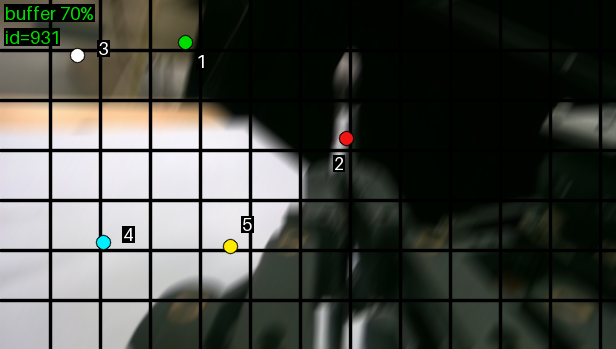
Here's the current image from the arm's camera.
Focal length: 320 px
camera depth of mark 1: 159.0 centimeters.
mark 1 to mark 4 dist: 158.4 centimeters.
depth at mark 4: 25.7 centimeters.
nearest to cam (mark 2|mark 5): Mark 2.
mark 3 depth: 168.0 centimeters.
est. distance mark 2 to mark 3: 211.7 centimeters.
